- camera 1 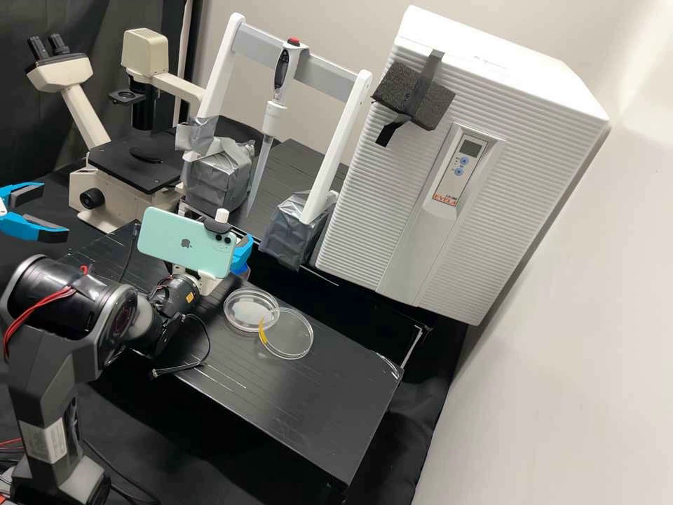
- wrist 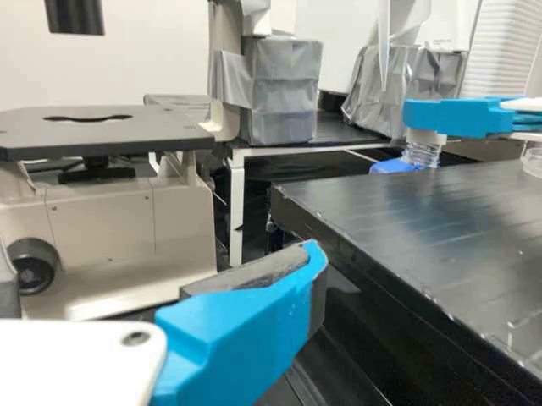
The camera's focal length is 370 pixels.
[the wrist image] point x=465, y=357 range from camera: 15.6cm
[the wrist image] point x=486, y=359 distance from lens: 14.7cm
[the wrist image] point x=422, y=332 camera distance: 17.5cm
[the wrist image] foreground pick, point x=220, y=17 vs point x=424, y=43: point x=220, y=17
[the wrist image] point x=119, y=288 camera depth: 37.8cm
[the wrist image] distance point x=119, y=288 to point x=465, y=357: 32.3cm
